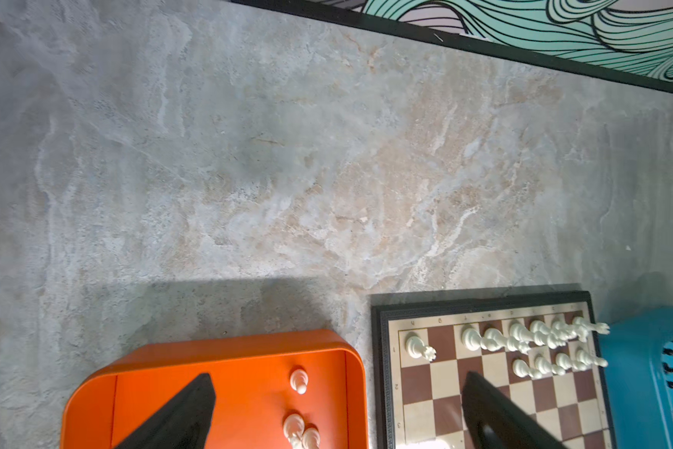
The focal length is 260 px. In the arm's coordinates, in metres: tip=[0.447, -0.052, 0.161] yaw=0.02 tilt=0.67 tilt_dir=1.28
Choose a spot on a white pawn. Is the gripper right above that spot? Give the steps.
White pawn: pixel (416, 347)
Spot straight below the gripper: (297, 322)
Offset right in the picture: about 0.107 m
Offset up in the picture: about -0.021 m
Picture right, in the arm's axes = (cos(yaw), sin(yaw)) = (cos(0.02), sin(0.02)) = (1.000, 0.020)
Picture up, in the arm's axes = (-sin(yaw), cos(yaw)) = (-0.020, 1.000)
Move = offset right * picture right + offset up * picture up = 0.107 * (1.000, 0.020) + (-0.021) * (-0.020, 1.000) = (0.107, -0.019) m
Goal = tip + move = (0.447, -0.052) + (0.107, -0.019) = (0.554, -0.071) m
Distance to move = sqrt(0.107^2 + (-0.019)^2) = 0.109 m
Lined up (within 0.02 m)? 0.109 >= 0.02, so no
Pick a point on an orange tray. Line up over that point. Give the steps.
Orange tray: pixel (92, 406)
Spot straight below the gripper: (297, 322)
Offset right in the picture: about -0.136 m
Offset up in the picture: about -0.039 m
Picture right, in the arm's axes = (cos(yaw), sin(yaw)) = (cos(0.02), sin(0.02)) = (1.000, 0.020)
Picture up, in the arm's axes = (-sin(yaw), cos(yaw)) = (-0.020, 1.000)
Move = offset right * picture right + offset up * picture up = -0.136 * (1.000, 0.020) + (-0.039) * (-0.020, 1.000) = (-0.135, -0.042) m
Goal = tip + move = (0.447, -0.052) + (-0.135, -0.042) = (0.312, -0.094) m
Distance to move = sqrt((-0.135)^2 + (-0.042)^2) = 0.141 m
Already lined up (within 0.02 m)? 0.141 >= 0.02, so no
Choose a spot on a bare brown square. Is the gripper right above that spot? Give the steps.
Bare brown square: pixel (416, 375)
Spot straight below the gripper: (297, 322)
Offset right in the picture: about 0.112 m
Offset up in the picture: about -0.047 m
Picture right, in the arm's axes = (cos(yaw), sin(yaw)) = (cos(0.02), sin(0.02)) = (1.000, 0.020)
Picture up, in the arm's axes = (-sin(yaw), cos(yaw)) = (-0.020, 1.000)
Move = offset right * picture right + offset up * picture up = 0.112 * (1.000, 0.020) + (-0.047) * (-0.020, 1.000) = (0.113, -0.045) m
Goal = tip + move = (0.447, -0.052) + (0.113, -0.045) = (0.560, -0.097) m
Distance to move = sqrt(0.113^2 + (-0.045)^2) = 0.122 m
Lined up (within 0.02 m)? 0.122 >= 0.02, so no
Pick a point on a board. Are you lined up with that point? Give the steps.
Board: pixel (566, 402)
Spot straight below the gripper: (297, 322)
Offset right in the picture: about 0.299 m
Offset up in the picture: about -0.090 m
Picture right, in the arm's axes = (cos(yaw), sin(yaw)) = (cos(0.02), sin(0.02)) = (1.000, 0.020)
Picture up, in the arm's axes = (-sin(yaw), cos(yaw)) = (-0.020, 1.000)
Move = offset right * picture right + offset up * picture up = 0.299 * (1.000, 0.020) + (-0.090) * (-0.020, 1.000) = (0.301, -0.084) m
Goal = tip + move = (0.447, -0.052) + (0.301, -0.084) = (0.748, -0.136) m
Distance to move = sqrt(0.301^2 + (-0.084)^2) = 0.313 m
Lined up (within 0.02 m)? 0.313 >= 0.02, so no
